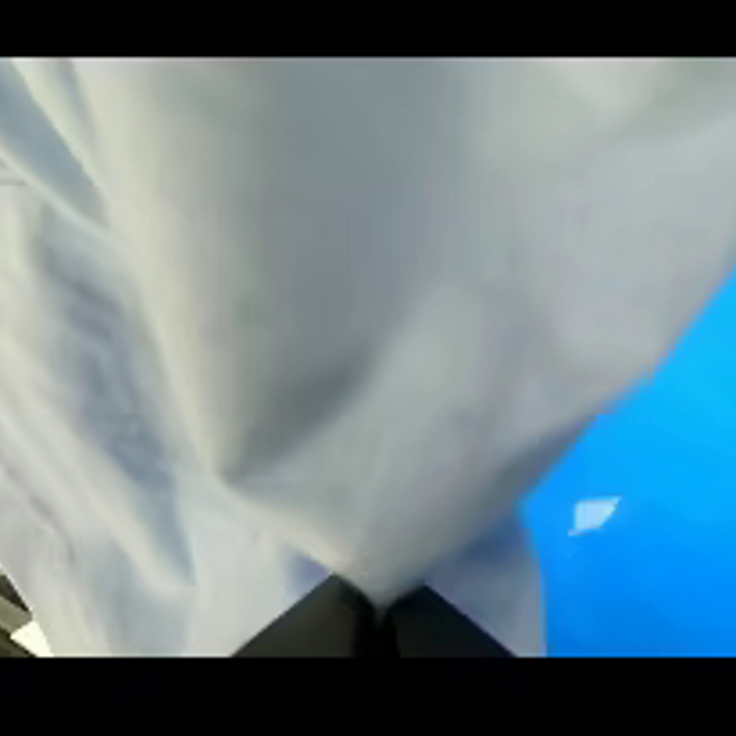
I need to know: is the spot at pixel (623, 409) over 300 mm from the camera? no
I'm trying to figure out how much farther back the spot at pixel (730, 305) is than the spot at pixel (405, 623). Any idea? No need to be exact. about 27 mm
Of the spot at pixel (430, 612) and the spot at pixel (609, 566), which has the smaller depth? the spot at pixel (430, 612)
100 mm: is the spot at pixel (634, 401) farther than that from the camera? yes
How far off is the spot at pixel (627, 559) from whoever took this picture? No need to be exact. about 178 mm
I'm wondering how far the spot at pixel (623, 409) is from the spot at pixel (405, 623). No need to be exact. about 69 mm
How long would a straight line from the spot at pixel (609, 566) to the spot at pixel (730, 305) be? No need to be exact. about 62 mm
